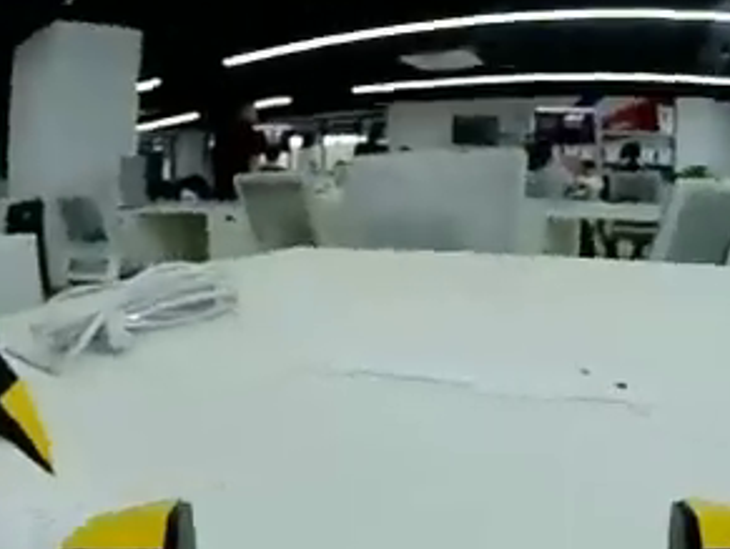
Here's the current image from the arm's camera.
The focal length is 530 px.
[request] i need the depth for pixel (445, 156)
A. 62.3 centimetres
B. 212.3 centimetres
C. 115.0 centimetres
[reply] C. 115.0 centimetres
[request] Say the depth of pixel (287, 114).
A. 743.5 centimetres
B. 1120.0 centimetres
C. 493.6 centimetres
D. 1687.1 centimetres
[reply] C. 493.6 centimetres
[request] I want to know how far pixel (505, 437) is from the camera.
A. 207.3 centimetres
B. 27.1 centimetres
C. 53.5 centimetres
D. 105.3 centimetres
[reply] B. 27.1 centimetres
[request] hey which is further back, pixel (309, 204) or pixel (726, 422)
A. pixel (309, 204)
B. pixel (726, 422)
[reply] A. pixel (309, 204)
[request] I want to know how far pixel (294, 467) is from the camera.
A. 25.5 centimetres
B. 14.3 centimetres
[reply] A. 25.5 centimetres
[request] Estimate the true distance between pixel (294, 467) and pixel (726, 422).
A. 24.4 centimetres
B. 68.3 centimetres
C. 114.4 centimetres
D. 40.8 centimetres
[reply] A. 24.4 centimetres
